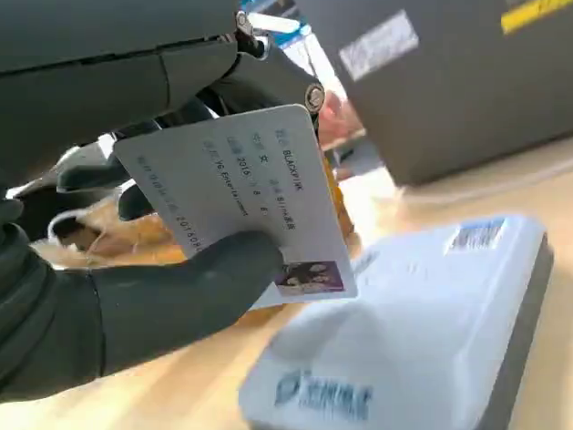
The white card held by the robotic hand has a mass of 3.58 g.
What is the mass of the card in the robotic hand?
3.58 g
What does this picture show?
A black robotic hand holds a white printed card above a light wooden table, near a white box-shaped device.
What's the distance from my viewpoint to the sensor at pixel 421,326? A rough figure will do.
The sensor at pixel 421,326 sits about 5 inches away.
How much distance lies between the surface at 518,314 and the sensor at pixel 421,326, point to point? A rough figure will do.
Straight line: 1 inch.
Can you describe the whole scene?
A black robotic hand grips a white card with printed text and a small picture on it. A white device with a dark base and blue-green markings sits on a light wood-toned table. Behind them is a dark grey object with a white label and a yellow label, along with a blurry background.
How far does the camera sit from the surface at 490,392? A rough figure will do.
That's 4 inches.
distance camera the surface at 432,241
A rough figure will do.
About 7 inches.
